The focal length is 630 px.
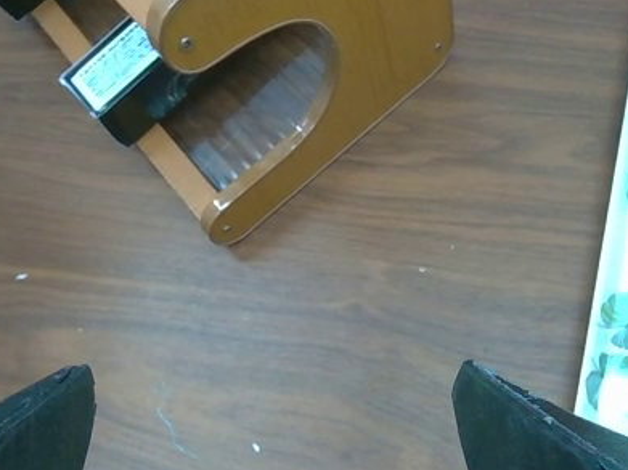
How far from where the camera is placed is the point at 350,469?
13.14 inches

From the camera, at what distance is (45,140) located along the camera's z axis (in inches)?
18.67

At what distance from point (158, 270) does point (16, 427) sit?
0.311 meters

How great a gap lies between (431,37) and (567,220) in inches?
5.13

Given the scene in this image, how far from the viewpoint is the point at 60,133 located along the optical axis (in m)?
0.473

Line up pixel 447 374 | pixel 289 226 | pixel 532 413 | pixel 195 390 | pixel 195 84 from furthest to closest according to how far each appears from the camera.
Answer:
pixel 195 84 > pixel 289 226 > pixel 195 390 > pixel 447 374 > pixel 532 413

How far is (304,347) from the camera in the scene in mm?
366

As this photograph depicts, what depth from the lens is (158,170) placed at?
43.8 centimetres

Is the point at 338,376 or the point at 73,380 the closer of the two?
the point at 73,380

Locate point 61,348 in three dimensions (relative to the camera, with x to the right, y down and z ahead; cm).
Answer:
(-16.7, 7.5, 40.4)

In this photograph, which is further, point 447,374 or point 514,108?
point 514,108

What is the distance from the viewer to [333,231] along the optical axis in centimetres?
38.9

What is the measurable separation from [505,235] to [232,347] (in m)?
0.171

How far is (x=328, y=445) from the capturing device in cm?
34.1

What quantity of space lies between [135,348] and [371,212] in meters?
0.171

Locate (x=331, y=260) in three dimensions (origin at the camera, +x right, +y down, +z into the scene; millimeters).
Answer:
(10, 16, 382)

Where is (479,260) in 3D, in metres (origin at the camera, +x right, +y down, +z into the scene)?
(0.093, 0.015, 0.361)

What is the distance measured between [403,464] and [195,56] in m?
0.227

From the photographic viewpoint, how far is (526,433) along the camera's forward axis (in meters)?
0.105

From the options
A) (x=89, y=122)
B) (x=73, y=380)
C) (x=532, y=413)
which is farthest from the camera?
(x=89, y=122)

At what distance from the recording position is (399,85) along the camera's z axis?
39.4 cm

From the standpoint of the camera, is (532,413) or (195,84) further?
(195,84)

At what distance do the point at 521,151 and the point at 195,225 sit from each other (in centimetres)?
20.5
